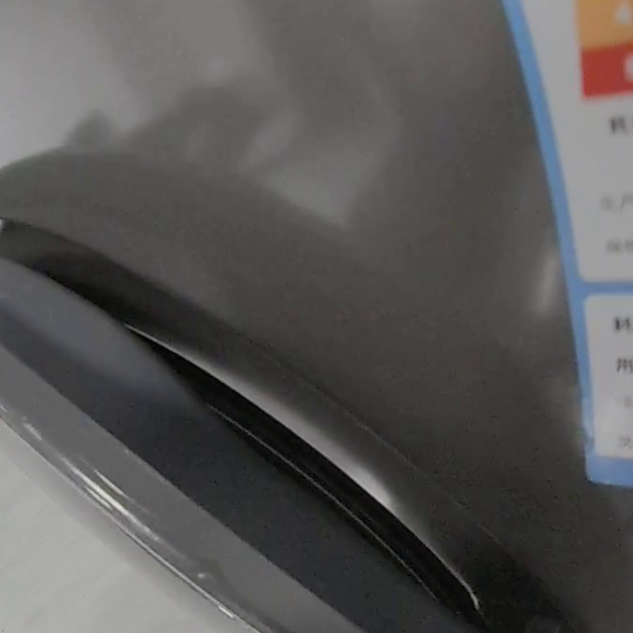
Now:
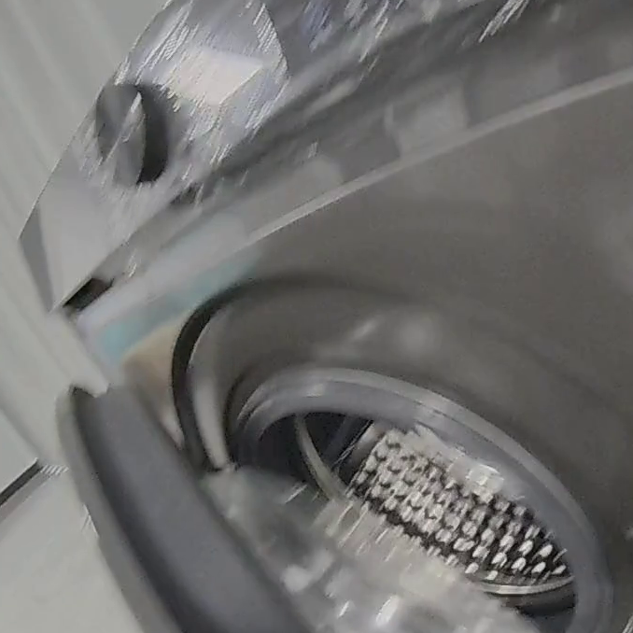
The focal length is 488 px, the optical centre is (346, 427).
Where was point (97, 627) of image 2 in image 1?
[23, 555]
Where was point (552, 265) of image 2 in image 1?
[224, 166]
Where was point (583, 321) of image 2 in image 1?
[318, 294]
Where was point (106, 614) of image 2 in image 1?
[32, 542]
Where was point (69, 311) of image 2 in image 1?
out of view
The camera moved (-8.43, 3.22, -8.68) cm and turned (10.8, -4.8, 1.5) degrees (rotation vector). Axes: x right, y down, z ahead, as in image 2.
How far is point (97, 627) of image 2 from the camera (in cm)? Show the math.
Match in image 1: (23, 555)
Lens distortion: too large to triangulate
Depth ≈ 134.7 cm
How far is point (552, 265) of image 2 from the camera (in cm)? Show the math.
Match in image 1: (224, 166)
Lens distortion: too large to triangulate
Depth ≈ 15.8 cm
